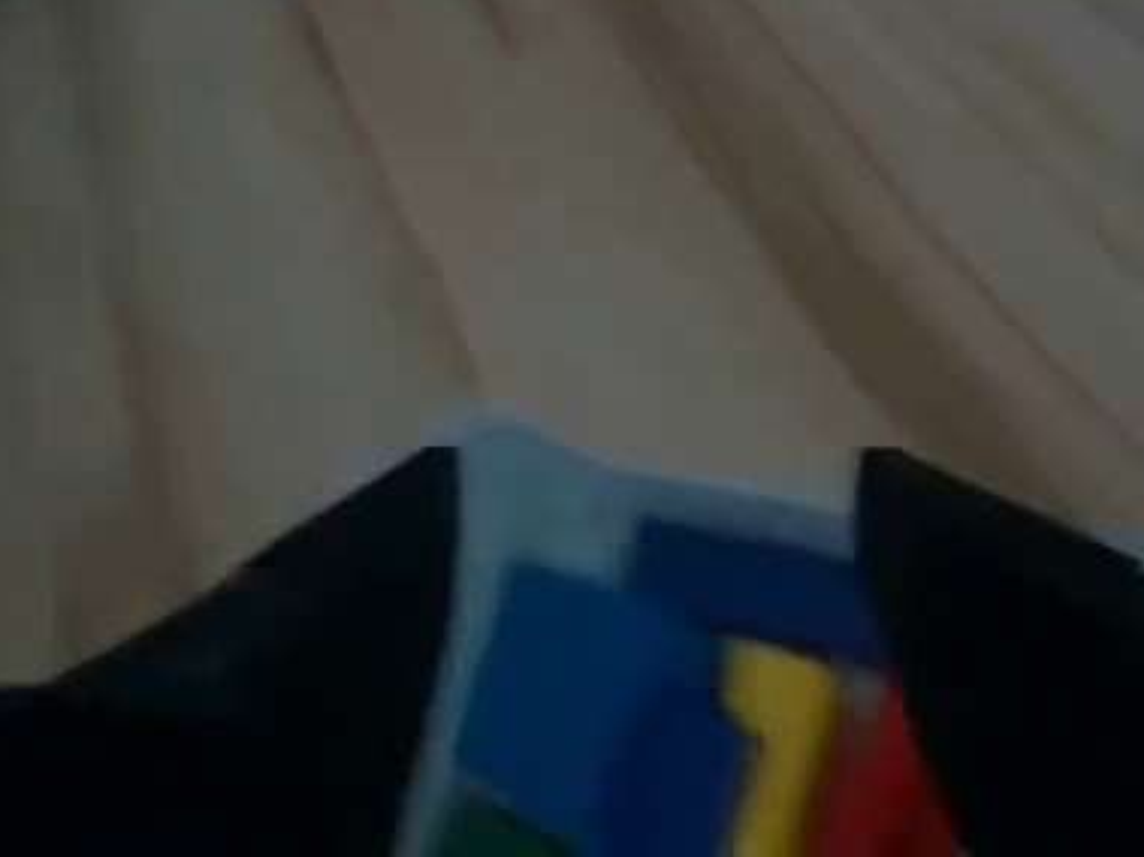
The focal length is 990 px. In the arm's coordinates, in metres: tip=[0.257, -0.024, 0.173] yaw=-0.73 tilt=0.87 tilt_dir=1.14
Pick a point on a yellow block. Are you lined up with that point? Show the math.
Yellow block: pixel (783, 692)
Where the gripper would land if it went straight down: (824, 660)
Offset right in the picture: about -0.010 m
Offset up in the picture: about -0.008 m
Picture right, in the arm's axes = (cos(yaw), sin(yaw)) = (cos(-0.73), sin(-0.73)) = (0.745, -0.667)
Picture up, in the arm's axes = (-sin(yaw), cos(yaw)) = (0.667, 0.745)
Move = offset right * picture right + offset up * picture up = -0.010 * (0.745, -0.667) + (-0.008) * (0.667, 0.745) = (-0.013, 0.001) m
Goal = tip + move = (0.257, -0.024) + (-0.013, 0.001) = (0.244, -0.023) m
Distance to move = sqrt((-0.013)^2 + 0.001^2) = 0.013 m
Lined up (within 0.02 m)? 0.013 < 0.02, so yes
